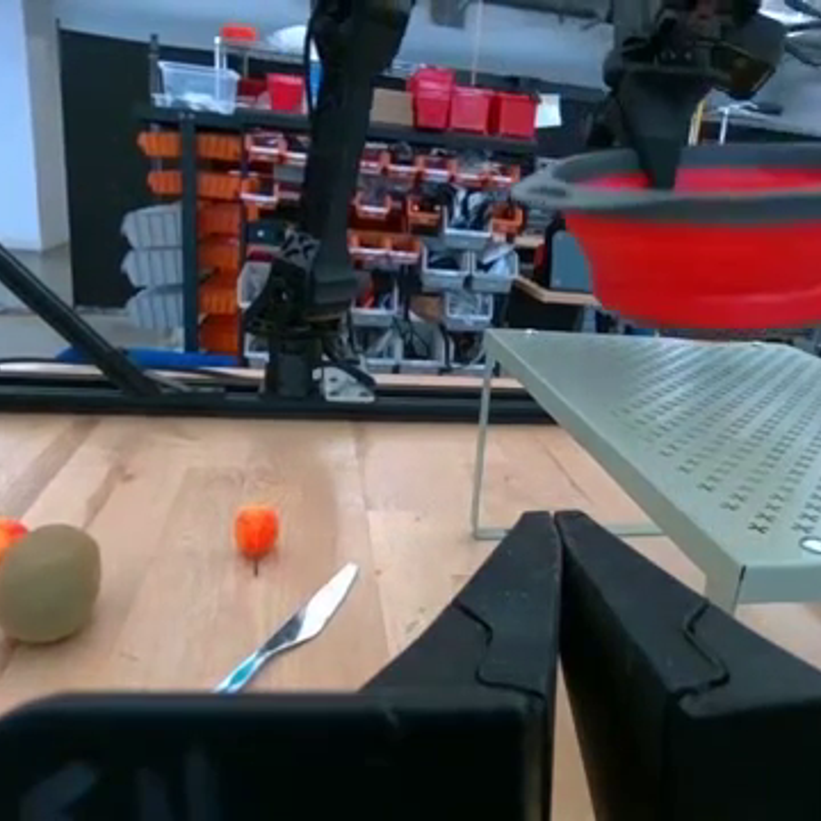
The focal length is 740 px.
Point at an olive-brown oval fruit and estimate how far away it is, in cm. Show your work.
Pixel: (46, 582)
Edge pixels: (45, 525), (45, 641)
Size in pixels = 641 − 525 = 116 px
True size ≈ 6.1 cm
Distance = focal length × true size / size in pixels = 740 × 6.1 / 116 = 38.9 cm
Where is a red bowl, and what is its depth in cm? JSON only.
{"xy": [730, 252], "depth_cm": 32.0}
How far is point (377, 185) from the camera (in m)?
2.366
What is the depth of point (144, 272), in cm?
276.9
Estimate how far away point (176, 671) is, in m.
0.365
